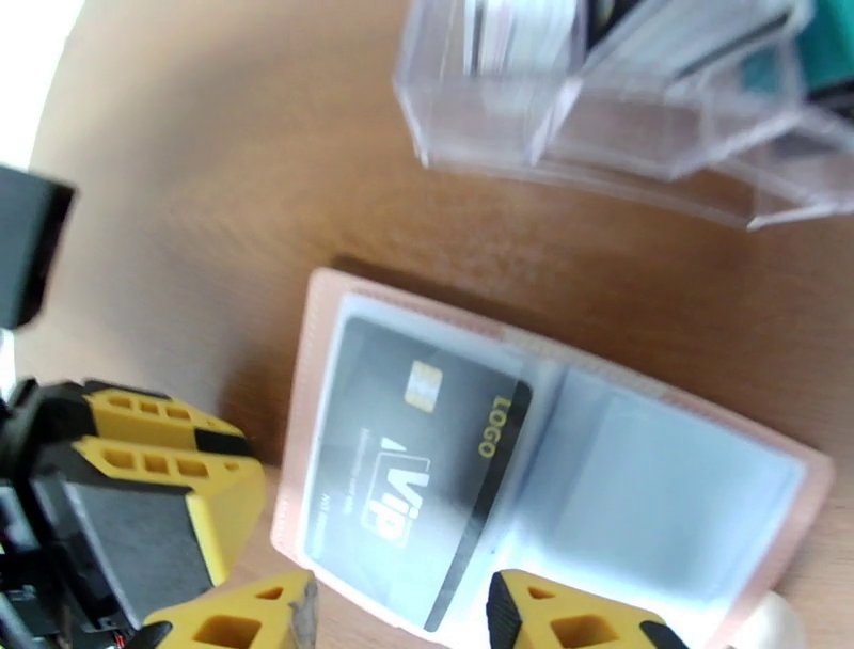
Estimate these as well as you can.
* **the holder at (661, 479) horizontal side vs hand:** right
* **the holder at (661, 479) offset above or below gripper aim (wrist camera):** up: 1.2 cm
* **fingertips to the holder at (661, 479) along approach axis:** 1.5 cm
